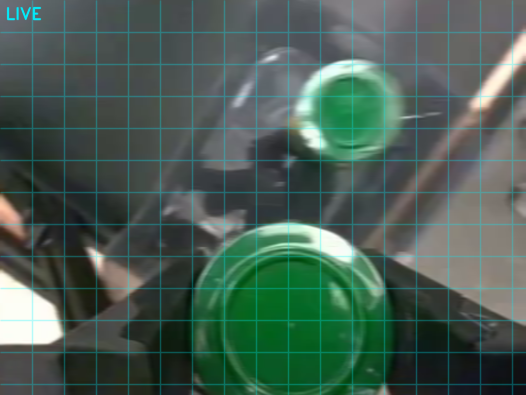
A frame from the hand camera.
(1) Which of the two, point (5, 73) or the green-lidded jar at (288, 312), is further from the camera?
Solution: point (5, 73)
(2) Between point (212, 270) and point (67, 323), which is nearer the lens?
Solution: point (212, 270)
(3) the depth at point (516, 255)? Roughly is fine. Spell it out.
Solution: one hundred nine centimetres
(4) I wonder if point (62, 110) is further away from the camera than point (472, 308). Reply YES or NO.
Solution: YES
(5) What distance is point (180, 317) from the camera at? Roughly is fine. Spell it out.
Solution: seven centimetres
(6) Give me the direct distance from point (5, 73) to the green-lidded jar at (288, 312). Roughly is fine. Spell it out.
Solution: thirty centimetres
